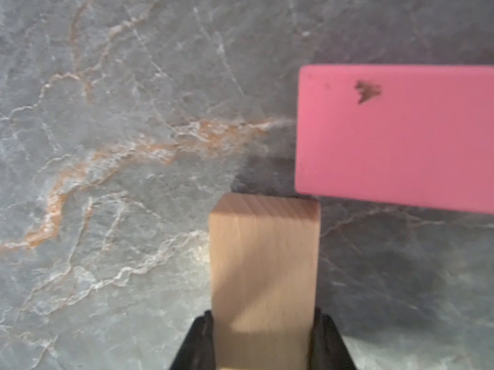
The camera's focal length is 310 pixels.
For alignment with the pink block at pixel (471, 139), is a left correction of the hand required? No.
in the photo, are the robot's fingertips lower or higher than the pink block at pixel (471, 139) Lower.
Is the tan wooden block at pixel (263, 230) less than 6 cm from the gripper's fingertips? Yes.
